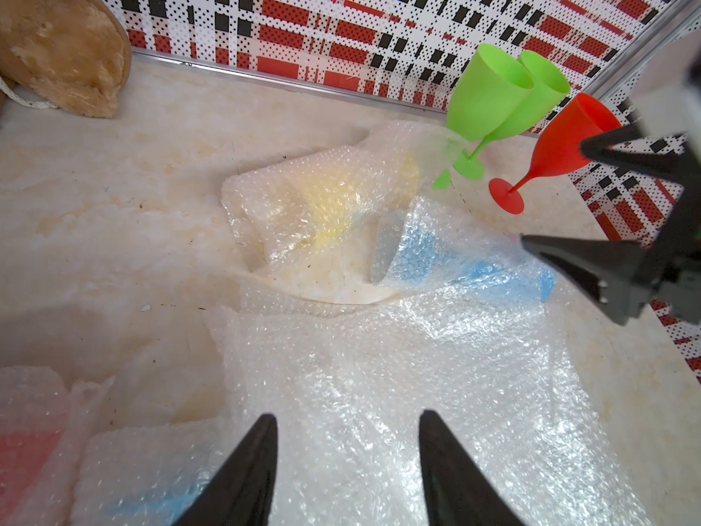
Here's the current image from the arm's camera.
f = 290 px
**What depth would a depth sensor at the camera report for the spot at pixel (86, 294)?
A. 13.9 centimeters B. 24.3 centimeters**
B

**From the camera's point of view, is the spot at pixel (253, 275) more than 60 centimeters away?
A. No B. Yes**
A

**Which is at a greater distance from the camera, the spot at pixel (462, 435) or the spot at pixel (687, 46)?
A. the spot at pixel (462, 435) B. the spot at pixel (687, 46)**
A

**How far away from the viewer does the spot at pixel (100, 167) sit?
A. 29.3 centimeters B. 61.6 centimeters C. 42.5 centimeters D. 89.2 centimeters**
A

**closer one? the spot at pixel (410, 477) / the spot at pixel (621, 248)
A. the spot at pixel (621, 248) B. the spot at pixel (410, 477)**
A

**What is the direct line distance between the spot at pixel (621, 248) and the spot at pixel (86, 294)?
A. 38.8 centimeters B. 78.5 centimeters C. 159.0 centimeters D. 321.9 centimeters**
A

